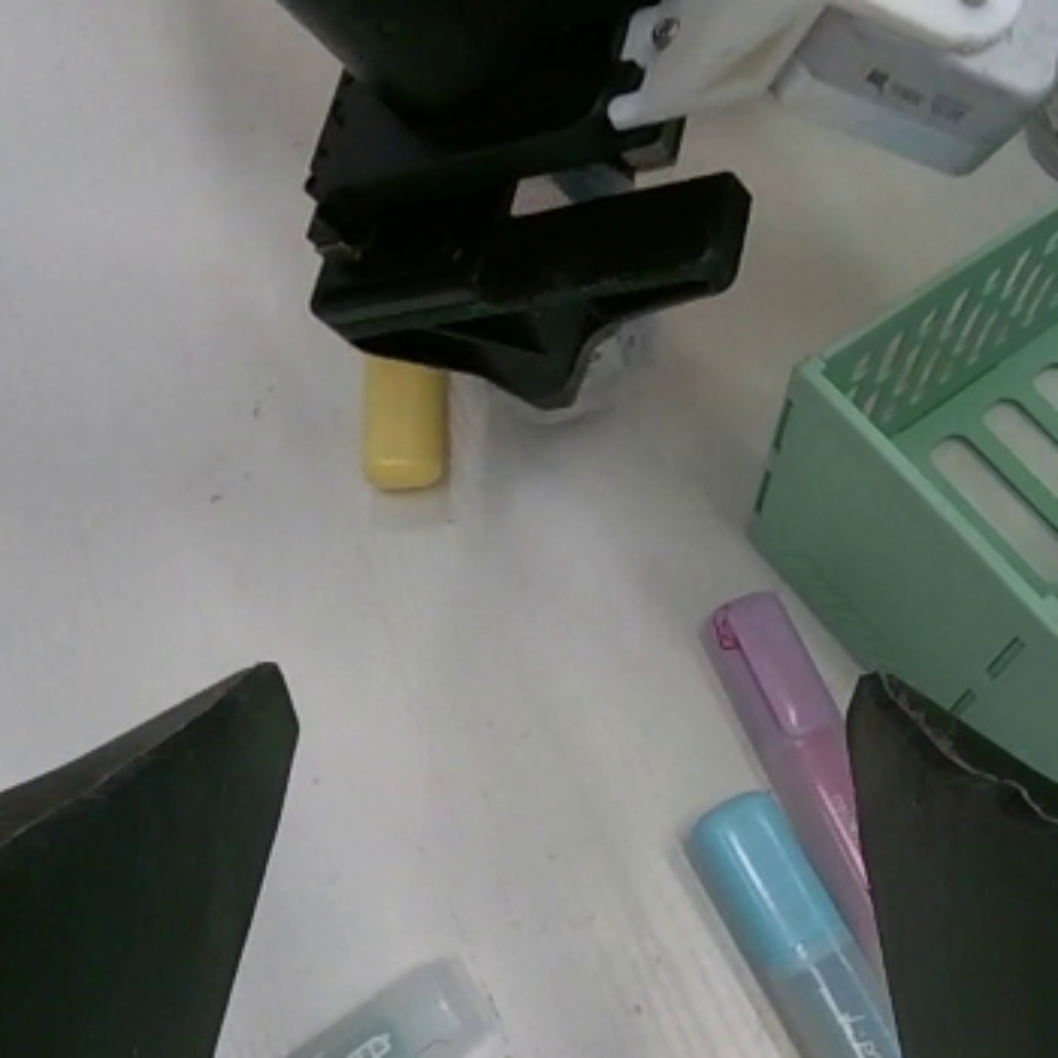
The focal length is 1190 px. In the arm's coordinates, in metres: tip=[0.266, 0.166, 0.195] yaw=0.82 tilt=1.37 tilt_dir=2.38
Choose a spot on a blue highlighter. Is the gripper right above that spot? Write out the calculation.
Blue highlighter: pixel (814, 974)
Where the gripper would land: (548, 953)
Gap right in the picture ≈ 0.066 m
Gap up in the picture ≈ -0.007 m
Picture right, in the arm's axes = (cos(yaw), sin(yaw)) = (cos(0.82), sin(0.82)) = (0.682, 0.731)
Picture up, in the arm's axes = (-sin(yaw), cos(yaw)) = (-0.731, 0.682)
Move = gap right · picture right + gap up · picture up = 0.066 · (0.682, 0.731) + (-0.007) · (-0.731, 0.682) = (0.050, 0.043) m
Target = tip + move = (0.266, 0.166) + (0.050, 0.043) = (0.316, 0.209) m
Distance to move = √(0.050² + 0.043²) = 0.066 m
Lined up (within 0.02 m)? 0.066 ≥ 0.02, so no
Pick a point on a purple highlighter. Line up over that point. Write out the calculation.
Purple highlighter: pixel (775, 687)
Where the gripper would land: (548, 953)
Gap right in the picture ≈ 0.058 m
Gap up in the picture ≈ 0.068 m
Picture right, in the arm's axes = (cos(yaw), sin(yaw)) = (cos(0.82), sin(0.82)) = (0.682, 0.731)
Picture up, in the arm's axes = (-sin(yaw), cos(yaw)) = (-0.731, 0.682)
Move = gap right · picture right + gap up · picture up = 0.058 · (0.682, 0.731) + 0.068 · (-0.731, 0.682) = (-0.010, 0.089) m
Target = tip + move = (0.266, 0.166) + (-0.010, 0.089) = (0.256, 0.255) m
Distance to move = √((-0.010)² + 0.089²) = 0.090 m
Already lined up (within 0.02 m)? 0.090 ≥ 0.02, so no
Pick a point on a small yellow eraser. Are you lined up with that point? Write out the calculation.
Small yellow eraser: pixel (406, 400)
Where the gripper would land: (548, 953)
Gap right in the picture ≈ -0.049 m
Gap up in the picture ≈ 0.155 m
Picture right, in the arm's axes = (cos(yaw), sin(yaw)) = (cos(0.82), sin(0.82)) = (0.682, 0.731)
Picture up, in the arm's axes = (-sin(yaw), cos(yaw)) = (-0.731, 0.682)
Move = gap right · picture right + gap up · picture up = -0.049 · (0.682, 0.731) + 0.155 · (-0.731, 0.682) = (-0.147, 0.070) m
Target = tip + move = (0.266, 0.166) + (-0.147, 0.070) = (0.119, 0.236) m
Distance to move = √((-0.147)² + 0.070²) = 0.163 m
Lined up (within 0.02 m)? 0.163 ≥ 0.02, so no
